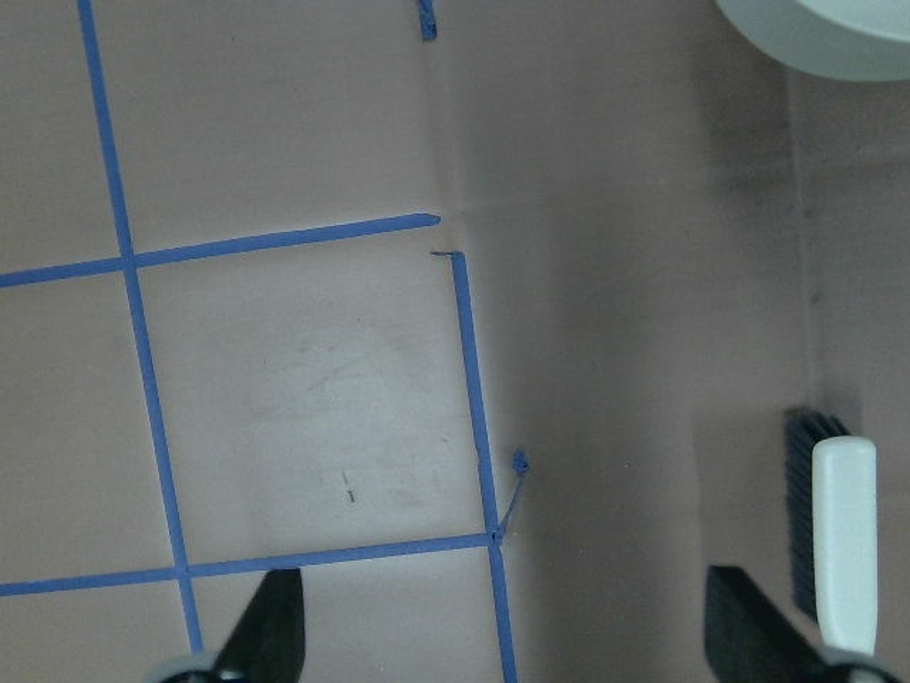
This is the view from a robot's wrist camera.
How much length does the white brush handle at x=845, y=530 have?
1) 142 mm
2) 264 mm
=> 1
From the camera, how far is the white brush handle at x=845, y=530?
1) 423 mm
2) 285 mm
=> 1
